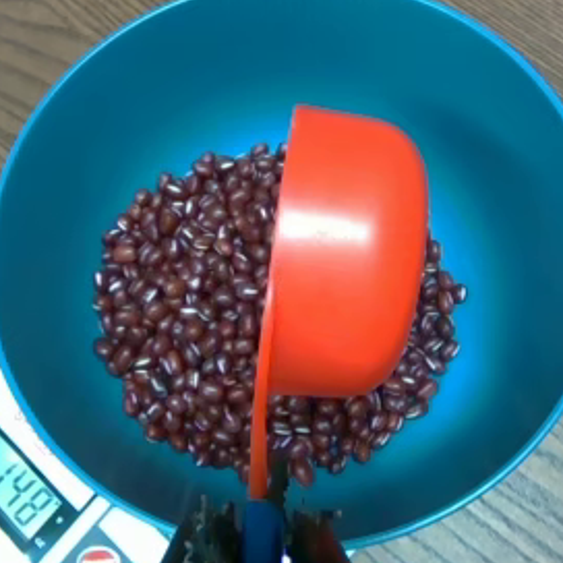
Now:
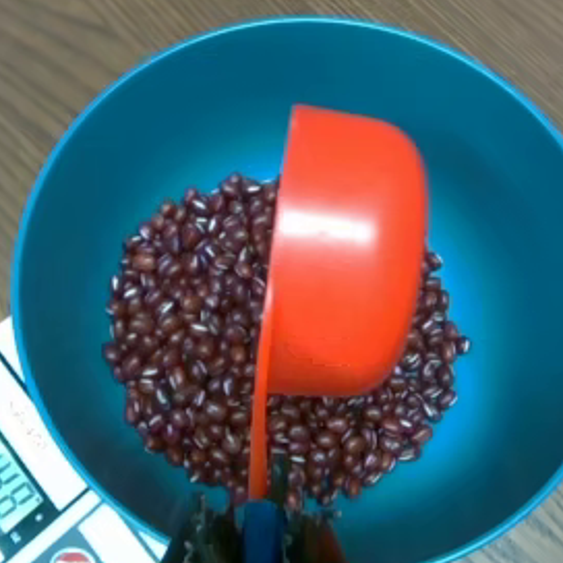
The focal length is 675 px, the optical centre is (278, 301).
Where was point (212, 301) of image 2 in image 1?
[195, 282]
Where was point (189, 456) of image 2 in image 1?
[192, 440]
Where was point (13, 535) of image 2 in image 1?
[37, 540]
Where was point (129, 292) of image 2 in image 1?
[113, 286]
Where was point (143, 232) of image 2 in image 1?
[121, 224]
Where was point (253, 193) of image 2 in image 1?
[227, 170]
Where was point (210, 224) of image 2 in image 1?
[186, 207]
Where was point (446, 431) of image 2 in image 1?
[451, 382]
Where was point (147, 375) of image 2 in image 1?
[141, 365]
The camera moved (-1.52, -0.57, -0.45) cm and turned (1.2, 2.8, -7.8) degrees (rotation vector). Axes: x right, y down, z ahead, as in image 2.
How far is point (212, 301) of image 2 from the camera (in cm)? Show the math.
Match in image 1: (195, 282)
Lens distortion: small
Corrected for the turn = (195, 282) rotated by (-1.2, -2.8, 7.8) degrees = (164, 283)
Parallax in x = 164 − 212 = -48 px
Pixels from centre = 164 − 278 = -114 px
Depth = (focal length × move right − pixels from centre × move ahead) ÷ parallax = (675 × (-1.52) − (-114) × (-0.45)) ÷ (-48) = (-1026 − 51.3) ÷ (-48) = -1077.3 ÷ (-48) = 22.4 cm
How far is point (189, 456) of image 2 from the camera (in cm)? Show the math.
Match in image 1: (192, 440)
Lens distortion: small
Corrected for the turn = (192, 440) rotated by (-1.2, -2.8, 7.8) degrees = (139, 441)
Parallax in x = 139 − 189 = -50 px
Pixels from centre = 139 − 278 = -139 px
Depth = (focal length × move right − pixels from centre × move ahead) ÷ parallax = (675 × (-1.52) − (-139) × (-0.45)) ÷ (-50) = (-1026 − 62.55) ÷ (-50) = -1088.55 ÷ (-50) = 21.8 cm
